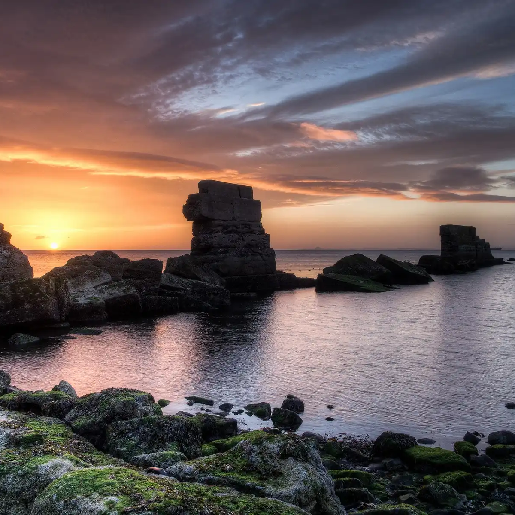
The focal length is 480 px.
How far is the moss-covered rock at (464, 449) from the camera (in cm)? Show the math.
Opposite edges: (455, 442), (477, 455)
True size ~ 30.8 cm
Size in the image = sqrt((477 - 455)**2 + (455 - 442)**2) = 26 px
Depth = focal length * true size / size in the image = 480 * 30.8 / 26 = 568.6 cm
